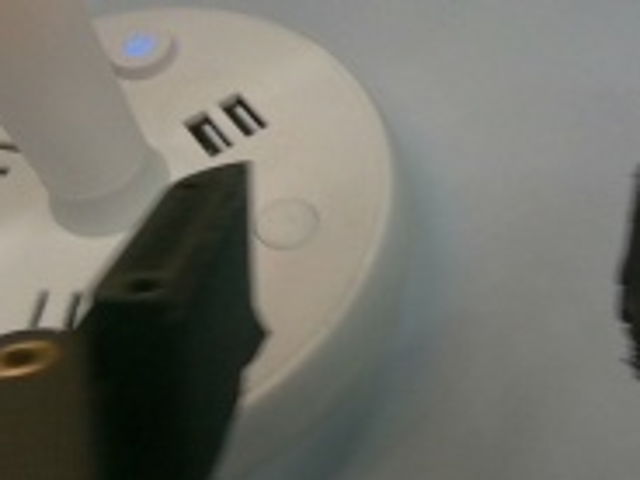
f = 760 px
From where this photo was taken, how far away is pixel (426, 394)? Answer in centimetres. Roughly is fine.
16 centimetres
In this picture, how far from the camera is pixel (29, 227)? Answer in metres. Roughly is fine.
0.15 metres
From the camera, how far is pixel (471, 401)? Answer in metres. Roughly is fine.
0.15 metres
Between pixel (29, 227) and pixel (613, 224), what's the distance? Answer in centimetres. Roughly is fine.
13 centimetres
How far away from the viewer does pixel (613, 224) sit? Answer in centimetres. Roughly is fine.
17 centimetres
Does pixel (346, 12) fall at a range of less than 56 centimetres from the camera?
yes
